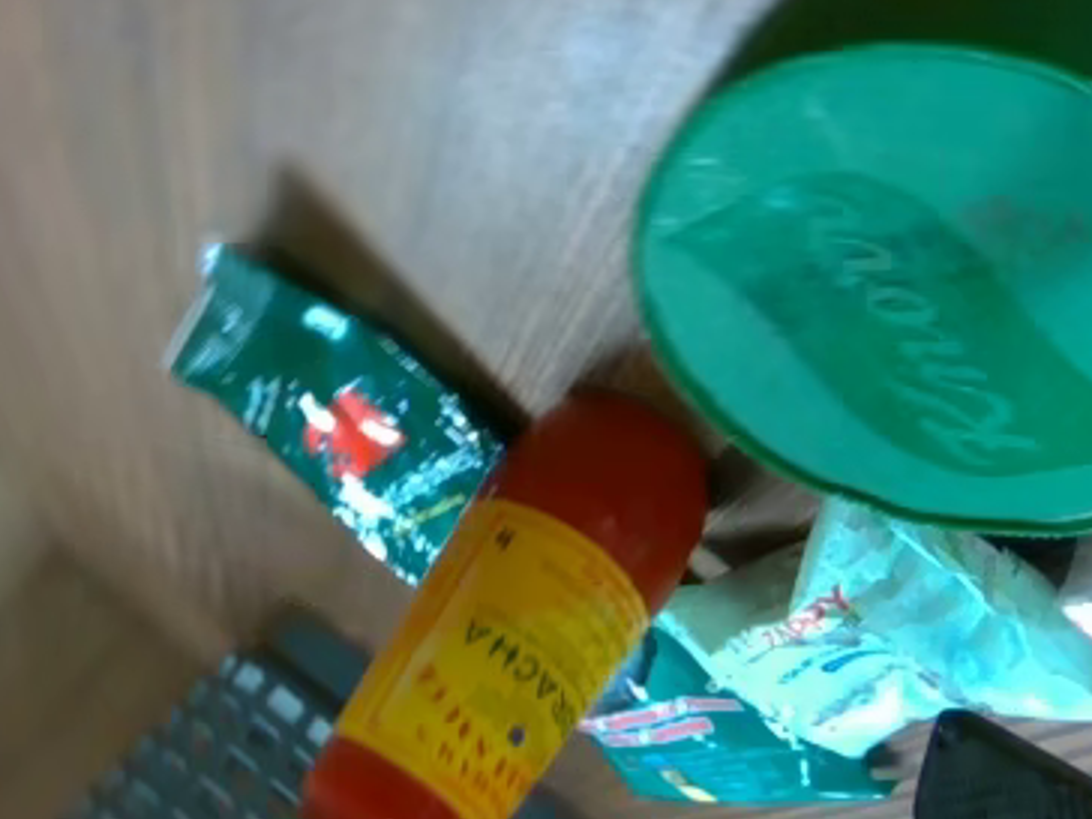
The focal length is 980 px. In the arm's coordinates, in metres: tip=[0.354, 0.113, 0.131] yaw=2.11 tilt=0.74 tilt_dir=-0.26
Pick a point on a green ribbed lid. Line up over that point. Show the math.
Green ribbed lid: at (988, 208)
Where the gripper would land: (705, 367)
Error right in the image ≈ 0.021 m
Error up in the image ≈ 0.037 m
Image right, in the arm's axes = (cos(yaw), sin(yaw)) = (cos(2.11), sin(2.11)) = (-0.513, 0.858)
Image up, in the arm's axes = (-sin(yaw), cos(yaw)) = (-0.858, -0.513)
Move = error right * image right + error up * image up = 0.021 * (-0.513, 0.858) + 0.037 * (-0.858, -0.513) = (-0.043, -0.001) m
Goal = tip + move = (0.354, 0.113) + (-0.043, -0.001) = (0.311, 0.112) m
Distance to move = sqrt((-0.043)^2 + (-0.001)^2) = 0.043 m
Lined up before the move (within 0.02 m)? 0.043 >= 0.02, so no
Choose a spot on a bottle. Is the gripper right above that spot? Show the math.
Bottle: at (541, 595)
Where the gripper would land: (705, 367)
Error right in the image ≈ -0.023 m
Error up in the image ≈ -0.122 m
Image right, in the arm's axes = (cos(yaw), sin(yaw)) = (cos(2.11), sin(2.11)) = (-0.513, 0.858)
Image up, in the arm's axes = (-sin(yaw), cos(yaw)) = (-0.858, -0.513)
Move = error right * image right + error up * image up = -0.023 * (-0.513, 0.858) + (-0.122) * (-0.858, -0.513) = (0.116, 0.043) m
Goal = tip + move = (0.354, 0.113) + (0.116, 0.043) = (0.470, 0.156) m
Distance to move = sqrt(0.116^2 + 0.043^2) = 0.124 m
Lined up (within 0.02 m)? 0.124 >= 0.02, so no
